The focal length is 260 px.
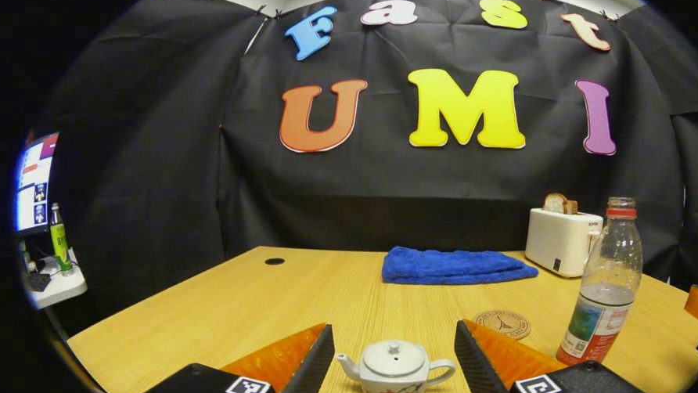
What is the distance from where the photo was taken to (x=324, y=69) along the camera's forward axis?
832 millimetres

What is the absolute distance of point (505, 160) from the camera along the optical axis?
1.937 feet

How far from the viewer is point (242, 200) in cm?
86.9

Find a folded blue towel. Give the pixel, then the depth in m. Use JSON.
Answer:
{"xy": [451, 265], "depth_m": 0.475}

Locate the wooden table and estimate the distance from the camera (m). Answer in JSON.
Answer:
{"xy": [252, 306], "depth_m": 0.361}

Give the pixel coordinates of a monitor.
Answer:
[33,181]

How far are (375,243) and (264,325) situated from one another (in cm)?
46.6

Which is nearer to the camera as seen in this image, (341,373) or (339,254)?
(341,373)

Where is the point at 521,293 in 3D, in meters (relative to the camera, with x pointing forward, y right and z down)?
(0.344, 0.311, 0.199)

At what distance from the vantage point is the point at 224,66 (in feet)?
2.80

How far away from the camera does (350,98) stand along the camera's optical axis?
0.78m

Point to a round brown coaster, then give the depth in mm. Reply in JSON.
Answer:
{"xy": [502, 323], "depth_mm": 258}

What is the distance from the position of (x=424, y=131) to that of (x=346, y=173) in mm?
268

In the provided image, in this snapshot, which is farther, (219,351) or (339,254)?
(339,254)

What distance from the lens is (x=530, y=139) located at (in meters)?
0.56

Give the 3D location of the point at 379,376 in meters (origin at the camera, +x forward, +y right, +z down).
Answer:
(0.131, 0.015, 0.141)

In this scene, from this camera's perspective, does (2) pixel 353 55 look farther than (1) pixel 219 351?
Yes

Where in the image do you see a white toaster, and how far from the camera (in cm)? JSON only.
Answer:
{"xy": [561, 239], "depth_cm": 38.1}

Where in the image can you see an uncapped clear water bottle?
(604, 290)

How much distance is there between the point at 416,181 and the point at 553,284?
46.3 cm

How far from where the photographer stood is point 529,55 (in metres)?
0.57

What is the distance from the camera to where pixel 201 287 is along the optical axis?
1.353 feet

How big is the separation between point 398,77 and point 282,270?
2.386 feet
